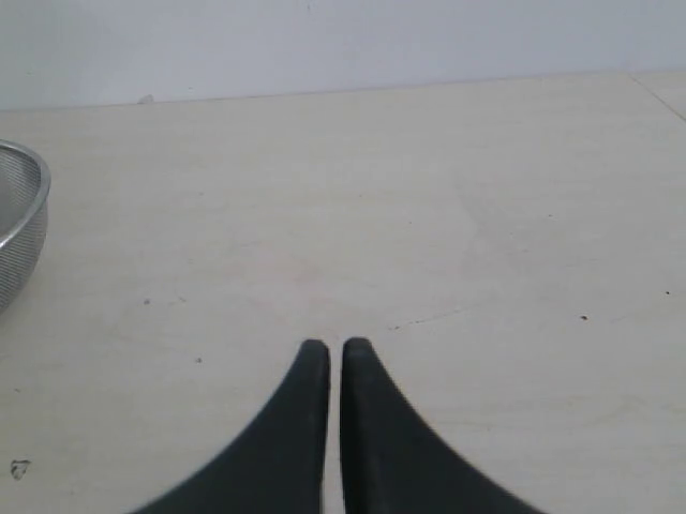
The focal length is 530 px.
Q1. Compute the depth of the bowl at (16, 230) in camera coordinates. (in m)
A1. 0.332 meters

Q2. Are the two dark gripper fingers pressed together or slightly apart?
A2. Slightly apart

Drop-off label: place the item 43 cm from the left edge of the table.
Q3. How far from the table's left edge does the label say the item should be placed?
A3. The label says it should go 43 cm from the left edge.

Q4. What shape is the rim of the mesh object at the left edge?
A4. Curved, seemingly round

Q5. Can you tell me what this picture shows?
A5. A pale wooden surface with small dark marks, part of a silvery mesh container at the left edge, and two dark gripper fingers reaching in from the bottom.

